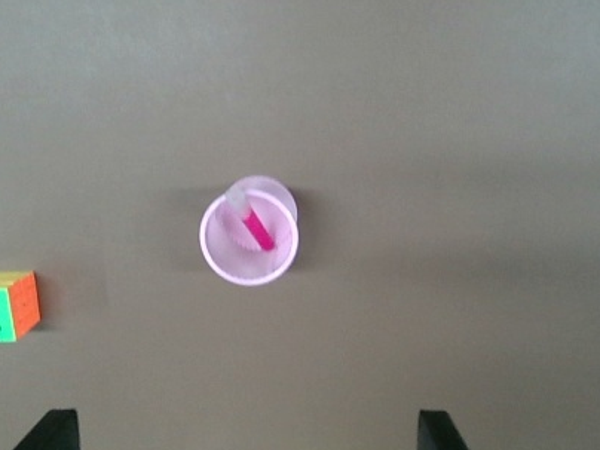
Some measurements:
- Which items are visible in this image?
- A pale pink cup, a pink and whitish object inside it, part of a multicoloured cube and two dark gripper tips are visible.
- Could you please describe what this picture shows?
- The picture shows a plain greyish-brown surface on which stands a pale pink cup holding a bright pink and whitish object, with part of a multicoloured cube at the left edge and dark gripper tips at the bottom.
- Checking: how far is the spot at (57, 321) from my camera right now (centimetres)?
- The depth is 65.3 cm.
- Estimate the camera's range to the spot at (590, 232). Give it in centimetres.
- Roughly 61.5 cm.
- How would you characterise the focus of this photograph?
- The photograph is slightly soft and lacks fine detail.
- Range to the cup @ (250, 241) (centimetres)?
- The cup @ (250, 241) sits about 61.8 cm away.
